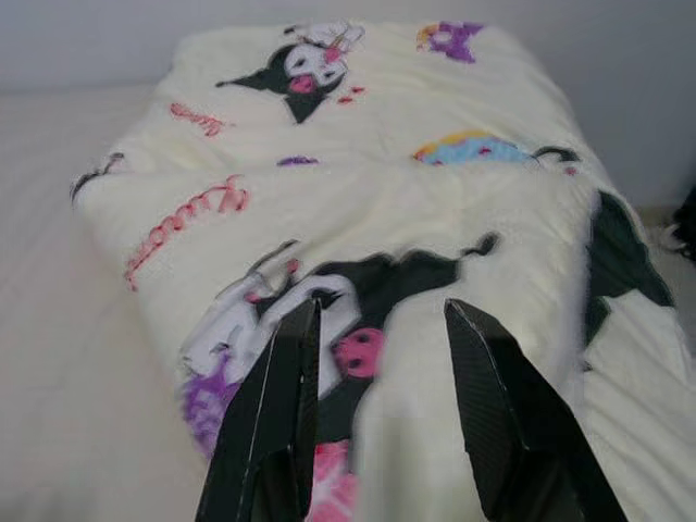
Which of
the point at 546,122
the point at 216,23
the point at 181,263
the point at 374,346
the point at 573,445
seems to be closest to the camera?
the point at 573,445

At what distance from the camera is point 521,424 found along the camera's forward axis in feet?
0.234

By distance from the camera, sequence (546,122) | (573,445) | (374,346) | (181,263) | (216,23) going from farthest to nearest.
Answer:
(216,23), (546,122), (181,263), (374,346), (573,445)

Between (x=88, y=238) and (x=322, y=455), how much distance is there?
47.5 cm

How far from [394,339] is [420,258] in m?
0.077

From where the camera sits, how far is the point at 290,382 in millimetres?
79

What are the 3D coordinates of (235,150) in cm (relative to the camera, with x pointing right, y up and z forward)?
(-15.2, 14.5, 59.9)

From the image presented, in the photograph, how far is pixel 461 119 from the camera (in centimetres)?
56.6

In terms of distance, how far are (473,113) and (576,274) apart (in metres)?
0.338

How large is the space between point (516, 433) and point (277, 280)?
0.299 m

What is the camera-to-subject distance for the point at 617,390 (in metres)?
0.320

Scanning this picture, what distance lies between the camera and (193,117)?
2.195 feet

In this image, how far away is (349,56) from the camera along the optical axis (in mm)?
715

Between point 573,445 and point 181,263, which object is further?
point 181,263

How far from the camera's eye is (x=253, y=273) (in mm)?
366

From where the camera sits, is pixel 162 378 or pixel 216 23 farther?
pixel 216 23

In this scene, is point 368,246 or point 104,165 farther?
point 104,165

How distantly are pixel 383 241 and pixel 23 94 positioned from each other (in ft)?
3.131

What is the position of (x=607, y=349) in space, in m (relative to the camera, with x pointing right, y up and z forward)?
(0.201, -0.071, 0.343)

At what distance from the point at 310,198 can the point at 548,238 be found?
0.679 feet

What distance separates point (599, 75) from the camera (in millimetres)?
857

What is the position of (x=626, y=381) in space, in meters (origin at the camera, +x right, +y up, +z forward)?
(0.206, -0.091, 0.326)

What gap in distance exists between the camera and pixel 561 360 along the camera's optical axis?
0.256 m
